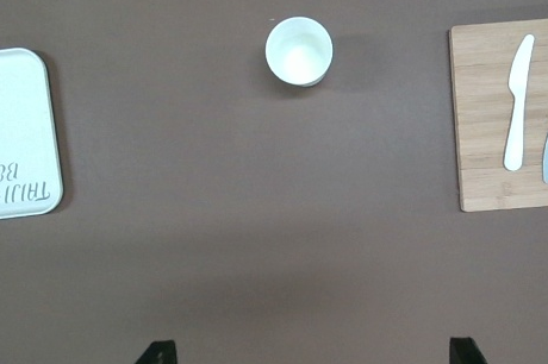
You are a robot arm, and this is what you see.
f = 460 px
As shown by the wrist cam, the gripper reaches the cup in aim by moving up.
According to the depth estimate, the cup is 0.548 m from the camera.
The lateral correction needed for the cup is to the left.
